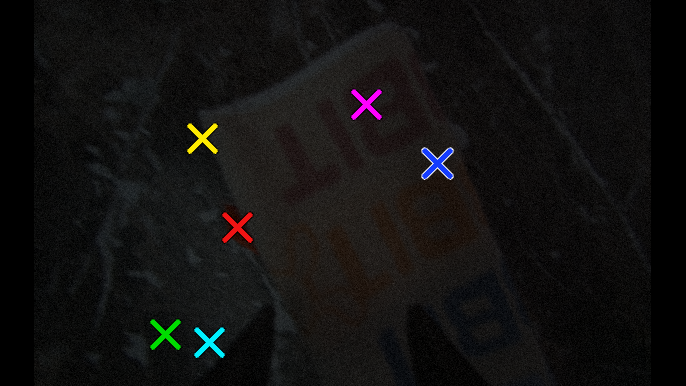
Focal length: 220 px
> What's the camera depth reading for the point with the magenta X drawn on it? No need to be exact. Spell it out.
Twelve centimetres
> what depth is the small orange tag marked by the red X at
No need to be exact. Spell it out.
Twelve centimetres
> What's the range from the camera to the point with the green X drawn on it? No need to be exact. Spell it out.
Thirteen centimetres
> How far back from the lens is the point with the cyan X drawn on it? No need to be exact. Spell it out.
Thirteen centimetres
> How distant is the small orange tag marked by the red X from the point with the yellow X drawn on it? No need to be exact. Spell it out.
Six centimetres
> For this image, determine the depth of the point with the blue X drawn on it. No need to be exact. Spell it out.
Twelve centimetres
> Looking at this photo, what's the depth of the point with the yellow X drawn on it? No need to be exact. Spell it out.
Thirteen centimetres
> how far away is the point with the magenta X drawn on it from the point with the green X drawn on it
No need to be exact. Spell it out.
Seventeen centimetres
